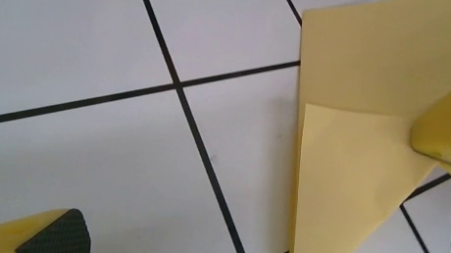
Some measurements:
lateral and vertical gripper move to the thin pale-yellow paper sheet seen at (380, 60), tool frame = 8 centimetres to the right, then 3 centimetres down
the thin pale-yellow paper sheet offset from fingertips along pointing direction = 18 centimetres
